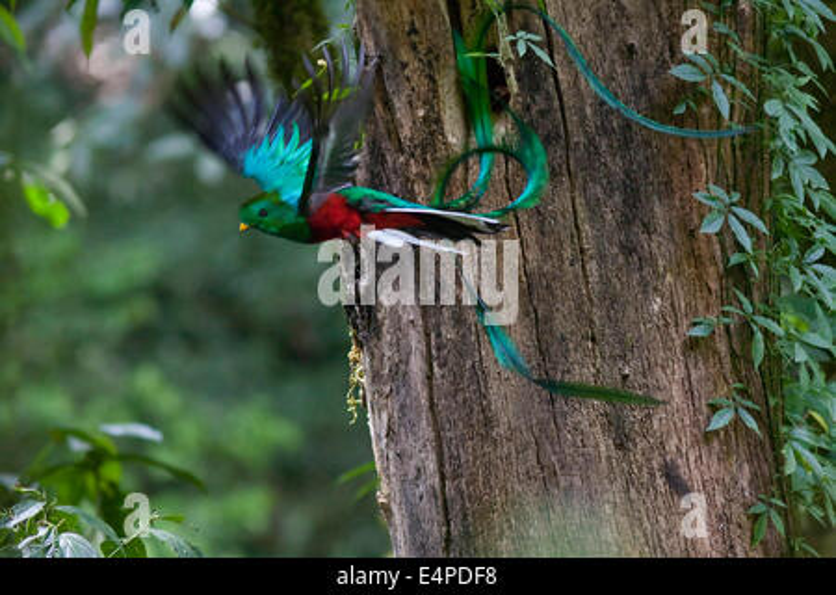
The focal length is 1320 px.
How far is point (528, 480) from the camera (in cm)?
124.1
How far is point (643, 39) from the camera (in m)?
1.258
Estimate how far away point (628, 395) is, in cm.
123.2
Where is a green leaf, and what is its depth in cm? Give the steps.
Location: (164, 467)
Edge pixels: (119, 454), (205, 488)
Size in the image = √((205 - 119)² + (488 - 454)²) = 92 px
Actual size ≈ 11.5 cm
Depth = focal length · actual size / size in the image = 1320 · 11.5 / 92 = 165.0 cm
